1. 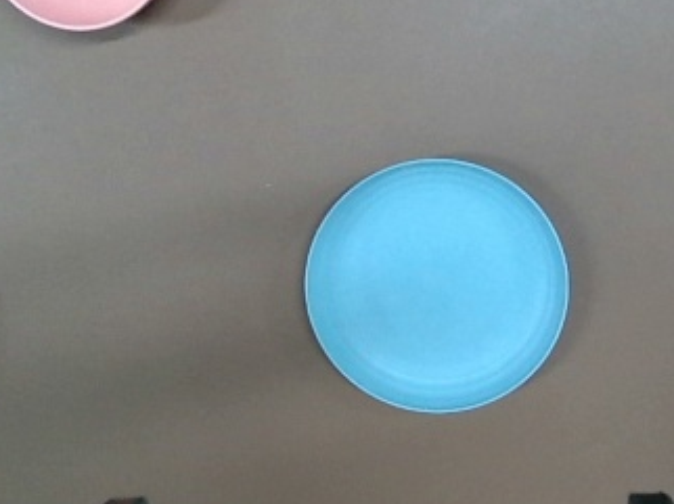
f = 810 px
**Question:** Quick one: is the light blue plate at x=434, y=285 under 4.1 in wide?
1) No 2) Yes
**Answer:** 1

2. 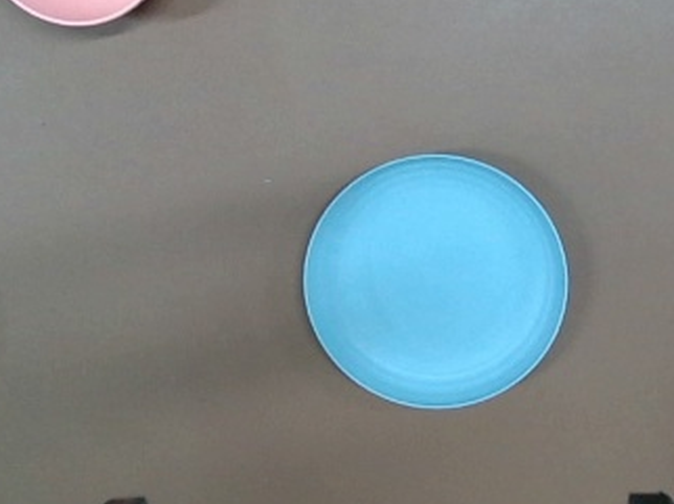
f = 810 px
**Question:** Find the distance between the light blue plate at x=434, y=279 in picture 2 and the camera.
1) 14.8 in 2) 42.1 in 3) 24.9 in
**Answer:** 3

